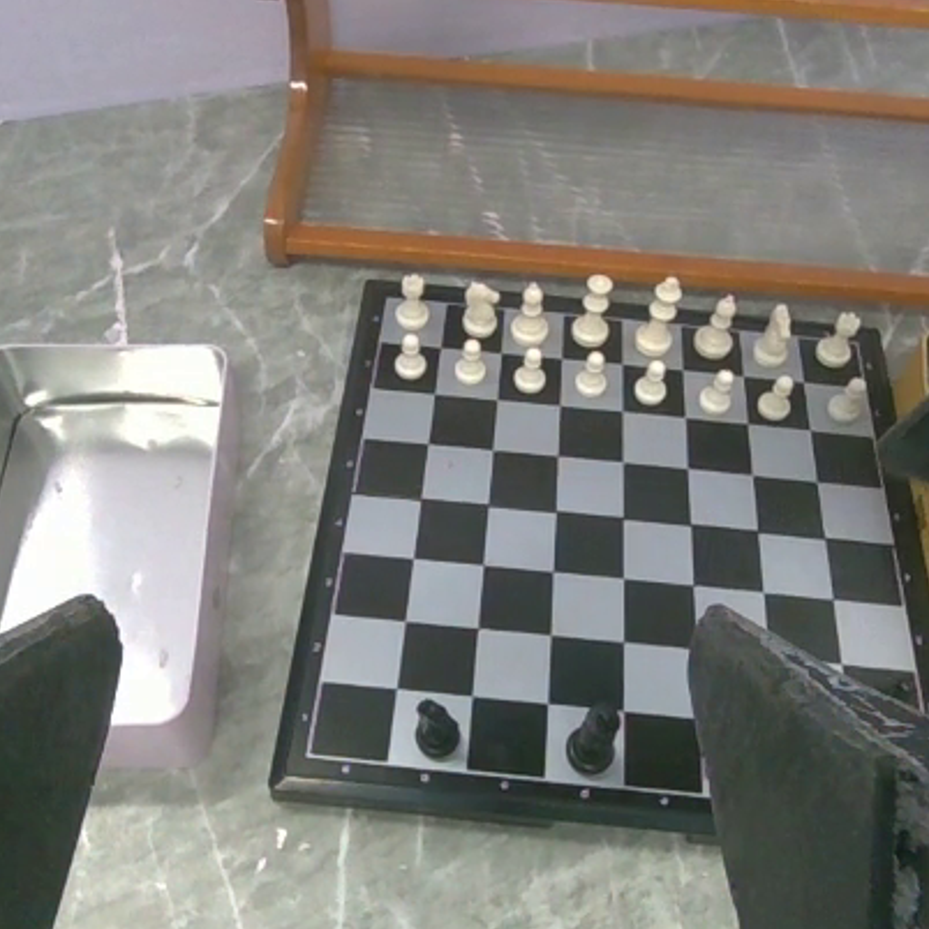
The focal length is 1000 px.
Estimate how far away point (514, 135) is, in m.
0.65
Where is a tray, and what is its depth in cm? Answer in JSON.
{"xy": [86, 493], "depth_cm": 48.6}
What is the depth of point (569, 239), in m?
0.59
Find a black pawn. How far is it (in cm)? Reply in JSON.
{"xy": [590, 742], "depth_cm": 39.1}
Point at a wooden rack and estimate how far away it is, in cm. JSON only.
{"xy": [331, 65], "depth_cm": 65.1}
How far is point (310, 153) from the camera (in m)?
0.61
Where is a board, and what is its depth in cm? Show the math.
Position in the image: (548, 518)
Opposite edges: (317, 537), (928, 583)
Size in pixels = sqrt((928 - 317)**2 + (583 - 537)**2) = 613 px
Physical size ~ 27.9 cm
Distance from the camera = focal length * physical size / size in pixels = 1000 * 27.9 / 613 = 45.5 cm
